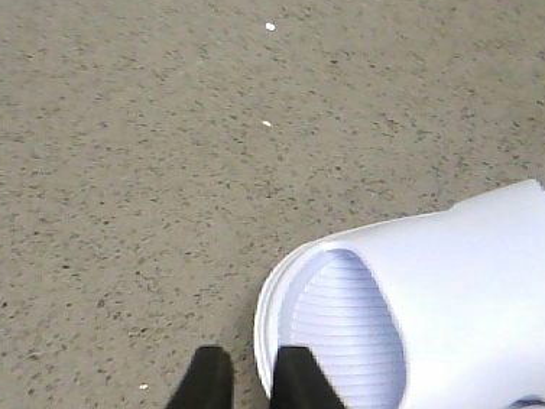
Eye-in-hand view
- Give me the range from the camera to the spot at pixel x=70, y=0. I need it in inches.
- Around 16.4 inches.
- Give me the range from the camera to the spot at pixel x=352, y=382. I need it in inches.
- Around 9.8 inches.
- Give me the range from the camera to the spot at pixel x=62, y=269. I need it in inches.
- Around 12.3 inches.
